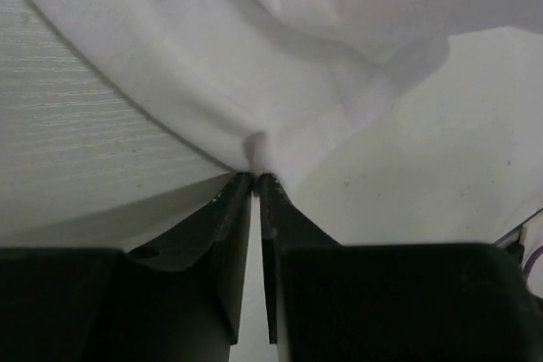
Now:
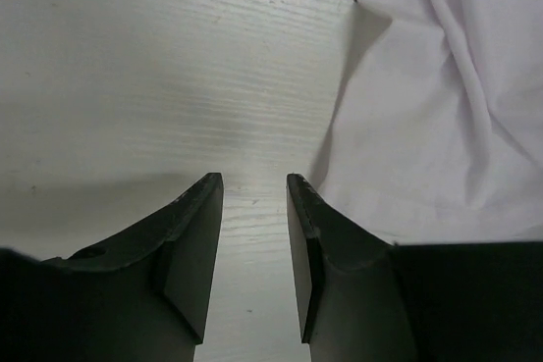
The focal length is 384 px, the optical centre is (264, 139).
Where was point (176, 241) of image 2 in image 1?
on the gripper
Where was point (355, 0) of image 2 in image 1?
out of view
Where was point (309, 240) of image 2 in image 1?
on the gripper
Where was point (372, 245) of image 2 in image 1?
on the gripper
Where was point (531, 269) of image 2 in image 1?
on the gripper
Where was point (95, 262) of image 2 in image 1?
on the gripper
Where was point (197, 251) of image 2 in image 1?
on the gripper
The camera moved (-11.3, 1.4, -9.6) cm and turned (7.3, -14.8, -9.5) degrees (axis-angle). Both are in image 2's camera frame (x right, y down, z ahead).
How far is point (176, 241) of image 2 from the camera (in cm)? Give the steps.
Match in image 1: it moves with the camera, so can't triangulate
Estimated depth ≈ 8.3 cm
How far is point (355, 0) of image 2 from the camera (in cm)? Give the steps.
Match in image 1: out of view, so can't triangulate
Estimated depth ≈ 18.6 cm
